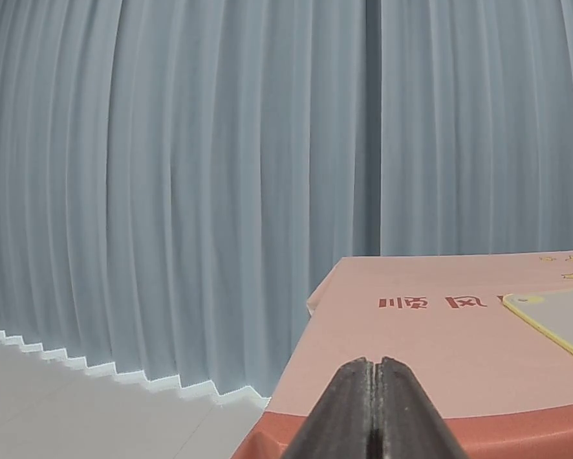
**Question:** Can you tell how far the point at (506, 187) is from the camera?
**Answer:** Approx. 41.5 in

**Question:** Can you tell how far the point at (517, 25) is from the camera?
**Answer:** Approx. 36.8 in

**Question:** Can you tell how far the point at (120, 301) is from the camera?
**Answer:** Approx. 61.2 in

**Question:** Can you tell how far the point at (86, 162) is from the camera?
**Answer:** Approx. 58.6 in

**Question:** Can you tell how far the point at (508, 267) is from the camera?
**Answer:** Approx. 21.7 in

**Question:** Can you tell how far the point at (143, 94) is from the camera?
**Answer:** Approx. 54.0 in

